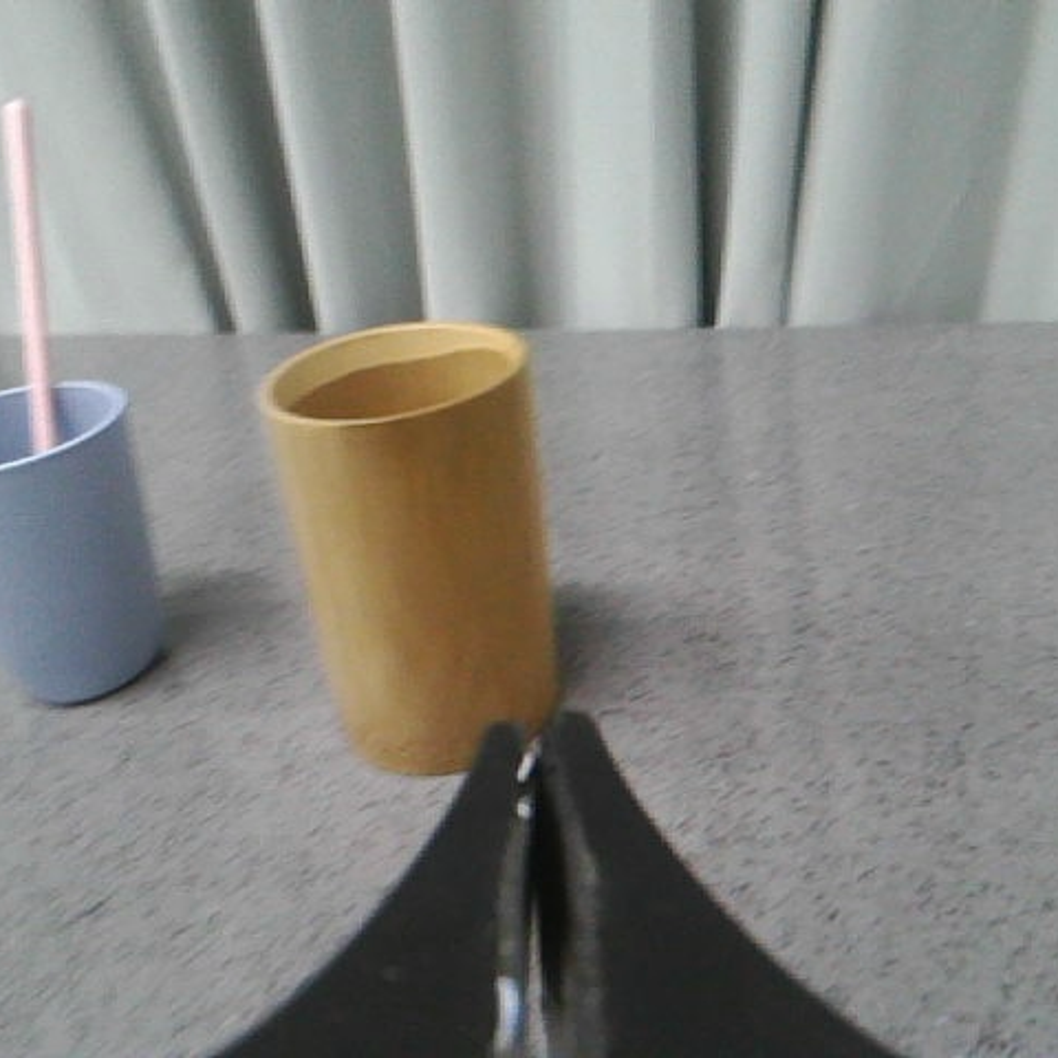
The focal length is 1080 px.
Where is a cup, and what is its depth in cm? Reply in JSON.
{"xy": [397, 424], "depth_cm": 29.6}
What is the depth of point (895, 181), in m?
0.638
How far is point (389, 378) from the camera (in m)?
0.367
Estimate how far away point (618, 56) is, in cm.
63.7
